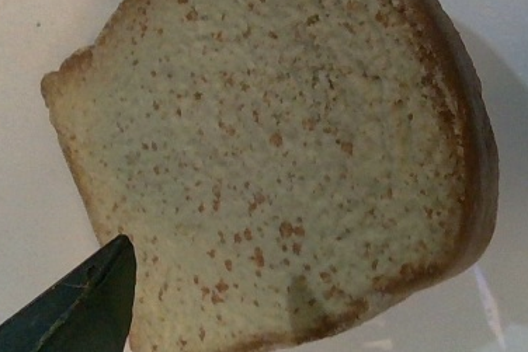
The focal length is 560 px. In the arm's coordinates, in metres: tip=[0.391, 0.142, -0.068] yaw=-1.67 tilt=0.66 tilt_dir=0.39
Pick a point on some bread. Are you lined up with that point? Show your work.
Bread: at (270, 119)
Going straight down, the gripper lands at: (388, 242)
Offset right in the picture ~ -0.031 m
Offset up in the picture ~ 0.027 m
Picture right, in the arm's axes = (cos(yaw), sin(yaw)) = (cos(-1.67), sin(-1.67)) = (-0.099, -0.995)
Picture up, in the arm's axes = (-sin(yaw), cos(yaw)) = (0.995, -0.099)
Move = offset right * picture right + offset up * picture up = -0.031 * (-0.099, -0.995) + 0.027 * (0.995, -0.099) = (0.030, 0.028) m
Goal = tip + move = (0.391, 0.142) + (0.030, 0.028) = (0.421, 0.170) m
Length of the move = sqrt(0.030**2 + 0.028**2) = 0.041 m
Lined up (within 0.02 m)? 0.041 >= 0.02, so no
